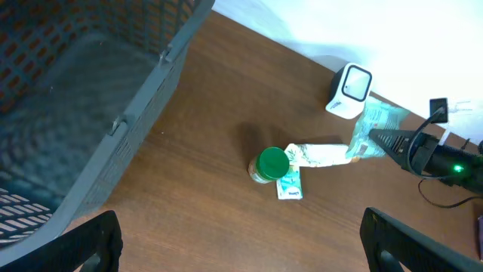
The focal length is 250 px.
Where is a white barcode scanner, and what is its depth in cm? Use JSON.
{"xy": [351, 83], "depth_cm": 64.0}
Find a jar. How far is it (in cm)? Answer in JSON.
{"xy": [269, 165], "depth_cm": 50.1}
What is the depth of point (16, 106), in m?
0.471
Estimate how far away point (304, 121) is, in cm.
65.3
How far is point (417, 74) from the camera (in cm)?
65.5
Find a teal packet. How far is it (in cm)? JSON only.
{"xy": [383, 116], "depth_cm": 47.2}
